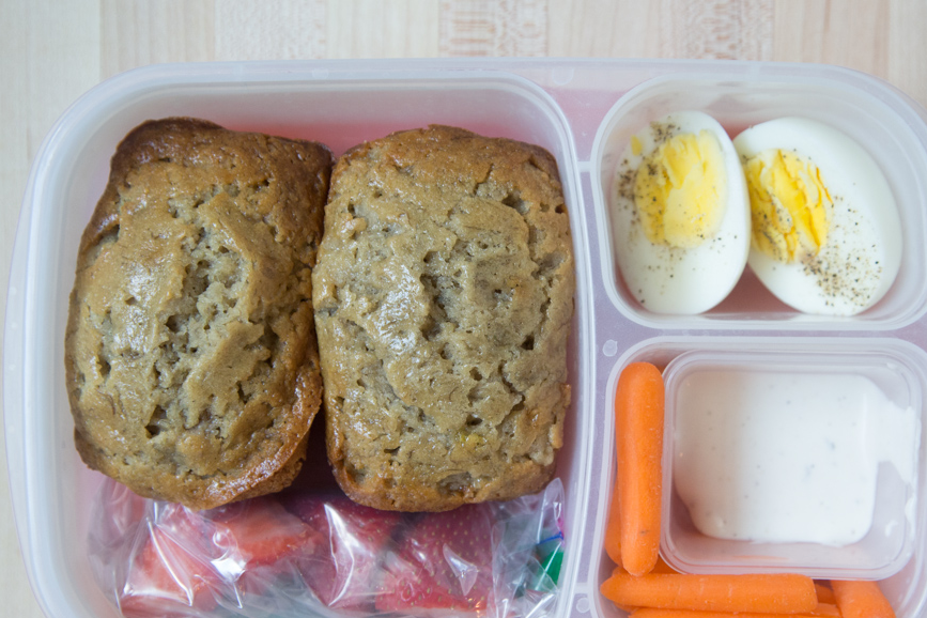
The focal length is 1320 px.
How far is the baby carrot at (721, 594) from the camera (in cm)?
33.9
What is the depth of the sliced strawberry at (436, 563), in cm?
34.9
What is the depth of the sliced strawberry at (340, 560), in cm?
34.6
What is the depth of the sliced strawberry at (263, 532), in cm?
34.4
